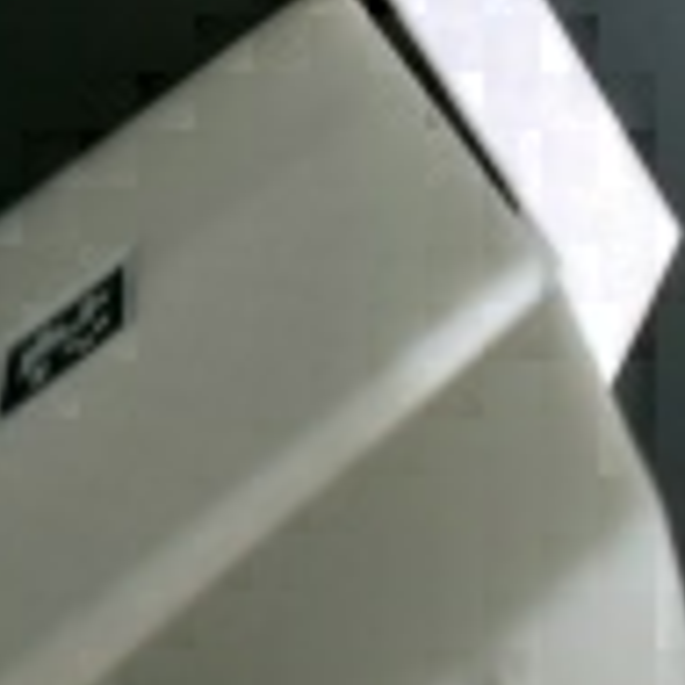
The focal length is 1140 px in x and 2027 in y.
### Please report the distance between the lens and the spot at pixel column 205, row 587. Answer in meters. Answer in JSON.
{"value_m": 0.121}

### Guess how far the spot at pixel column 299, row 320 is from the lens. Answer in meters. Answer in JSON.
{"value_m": 0.150}

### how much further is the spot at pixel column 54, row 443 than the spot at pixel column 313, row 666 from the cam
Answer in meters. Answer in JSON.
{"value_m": 0.057}

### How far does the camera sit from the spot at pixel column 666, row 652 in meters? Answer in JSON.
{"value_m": 0.095}

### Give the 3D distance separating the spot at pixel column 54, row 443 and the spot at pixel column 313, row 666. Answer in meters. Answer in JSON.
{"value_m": 0.069}

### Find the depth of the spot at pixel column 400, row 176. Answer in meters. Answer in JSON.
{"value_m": 0.166}

